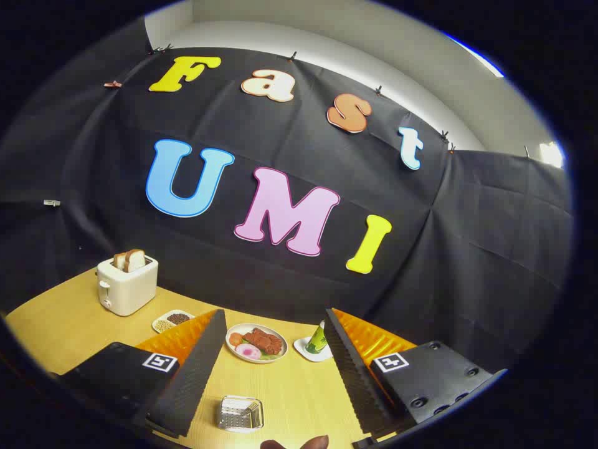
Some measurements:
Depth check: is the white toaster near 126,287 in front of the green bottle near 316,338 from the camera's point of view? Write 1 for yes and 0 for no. 1
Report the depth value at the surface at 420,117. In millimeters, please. about 839 mm
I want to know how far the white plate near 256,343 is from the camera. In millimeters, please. about 501 mm
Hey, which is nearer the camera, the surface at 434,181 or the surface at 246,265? the surface at 246,265
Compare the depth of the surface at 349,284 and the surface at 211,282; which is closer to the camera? the surface at 211,282
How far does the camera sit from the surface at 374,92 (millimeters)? about 758 mm
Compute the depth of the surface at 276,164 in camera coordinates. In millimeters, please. about 698 mm
